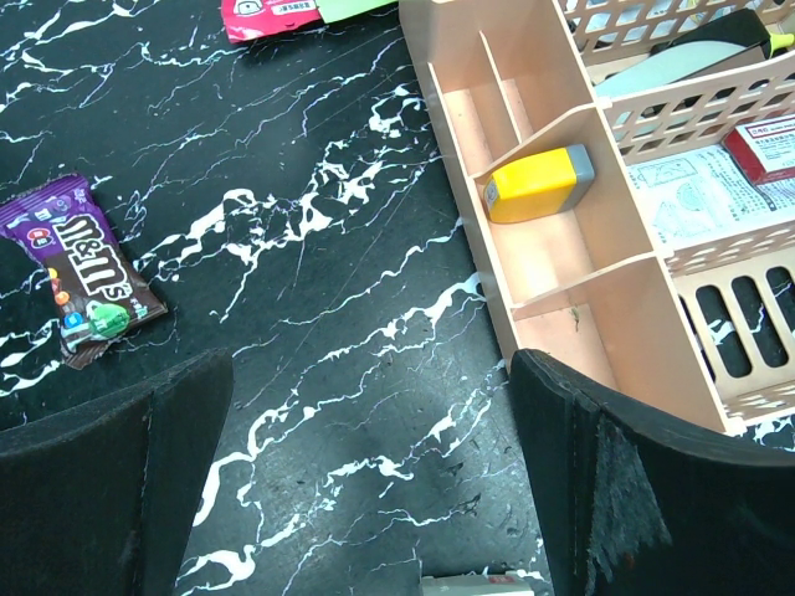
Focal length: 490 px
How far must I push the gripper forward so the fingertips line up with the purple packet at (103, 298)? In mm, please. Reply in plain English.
The gripper's remaining advance to be level with the purple packet at (103, 298) is 101 mm.

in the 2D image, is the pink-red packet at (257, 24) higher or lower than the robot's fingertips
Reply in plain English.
The pink-red packet at (257, 24) is higher in the 2D image.

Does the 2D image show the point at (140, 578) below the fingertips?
Yep.

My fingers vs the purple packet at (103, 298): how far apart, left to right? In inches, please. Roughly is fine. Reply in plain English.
The sideways correction needed to align the end effector with the purple packet at (103, 298) is 6 in to the left.

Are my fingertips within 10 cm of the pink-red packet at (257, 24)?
nope

